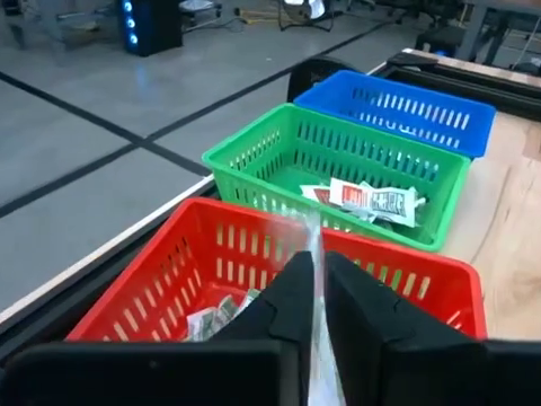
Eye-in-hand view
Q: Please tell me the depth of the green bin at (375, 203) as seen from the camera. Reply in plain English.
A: The distance between the lens and the green bin at (375, 203) is 26.0 centimetres.
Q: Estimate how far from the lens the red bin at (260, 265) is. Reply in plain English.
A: The range from the camera to the red bin at (260, 265) is 20.5 centimetres.
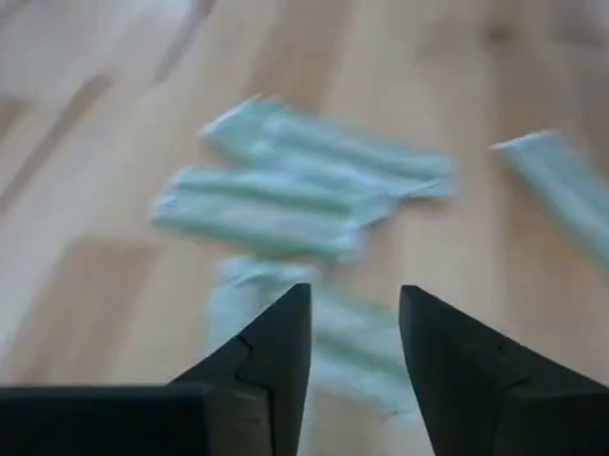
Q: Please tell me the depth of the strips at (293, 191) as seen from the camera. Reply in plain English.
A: The distance between the lens and the strips at (293, 191) is 17.9 centimetres.
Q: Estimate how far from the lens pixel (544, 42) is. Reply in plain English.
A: The range from the camera to pixel (544, 42) is 25.2 centimetres.
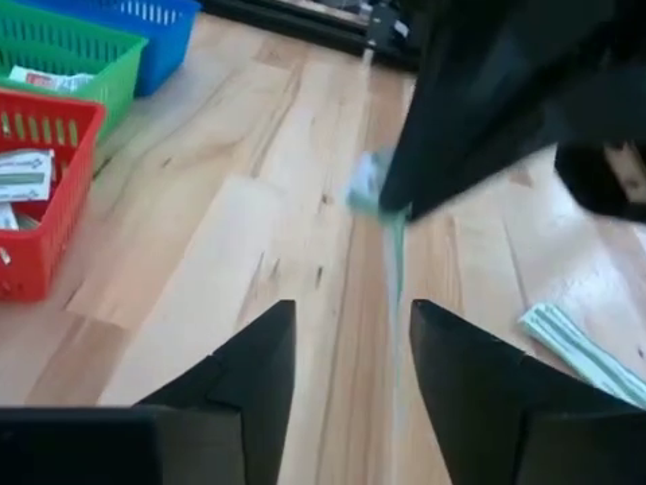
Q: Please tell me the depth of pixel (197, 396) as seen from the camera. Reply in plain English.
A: The distance between the lens and pixel (197, 396) is 6.0 centimetres.
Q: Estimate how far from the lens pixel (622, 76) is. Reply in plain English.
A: The range from the camera to pixel (622, 76) is 12.0 centimetres.
